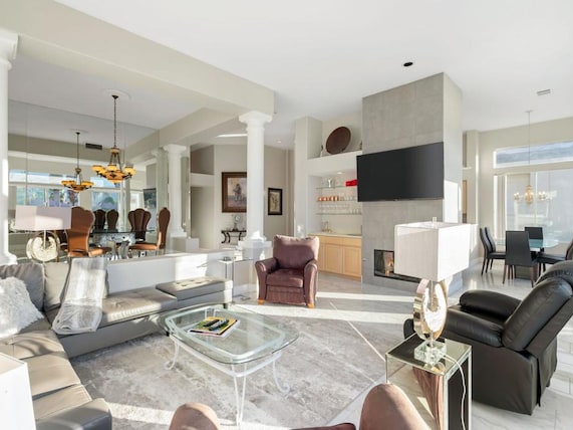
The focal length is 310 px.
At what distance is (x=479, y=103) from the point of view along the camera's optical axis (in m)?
5.92

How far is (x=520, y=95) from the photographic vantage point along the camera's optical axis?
18.1 feet

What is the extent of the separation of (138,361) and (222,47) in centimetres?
356

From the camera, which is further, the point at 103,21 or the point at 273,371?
the point at 103,21

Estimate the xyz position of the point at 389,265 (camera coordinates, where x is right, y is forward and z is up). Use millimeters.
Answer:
(1769, 5318, -867)

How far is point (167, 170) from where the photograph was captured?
7586mm

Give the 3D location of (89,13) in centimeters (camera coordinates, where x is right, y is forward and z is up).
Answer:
(-203, 323, 207)

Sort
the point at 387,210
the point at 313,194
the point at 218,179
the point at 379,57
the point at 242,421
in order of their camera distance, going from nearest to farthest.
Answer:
the point at 242,421 → the point at 379,57 → the point at 387,210 → the point at 313,194 → the point at 218,179

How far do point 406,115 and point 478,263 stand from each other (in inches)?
191

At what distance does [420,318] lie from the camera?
171 centimetres

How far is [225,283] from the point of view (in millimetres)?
3879

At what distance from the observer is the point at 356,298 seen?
469 cm

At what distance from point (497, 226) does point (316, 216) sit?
4.55 meters

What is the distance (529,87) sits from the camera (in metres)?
5.18

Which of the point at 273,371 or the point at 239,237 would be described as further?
the point at 239,237

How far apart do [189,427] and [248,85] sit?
15.2 ft

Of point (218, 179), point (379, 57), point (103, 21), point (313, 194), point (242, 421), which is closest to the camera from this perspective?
point (242, 421)

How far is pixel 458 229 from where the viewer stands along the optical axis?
1.74 m

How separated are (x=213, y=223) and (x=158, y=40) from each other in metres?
6.27

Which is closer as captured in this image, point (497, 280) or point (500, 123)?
point (497, 280)

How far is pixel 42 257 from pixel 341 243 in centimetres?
473

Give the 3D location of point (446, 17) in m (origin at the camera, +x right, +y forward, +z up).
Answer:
(1.70, 3.30, 2.10)

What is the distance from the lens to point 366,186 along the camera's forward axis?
549 cm
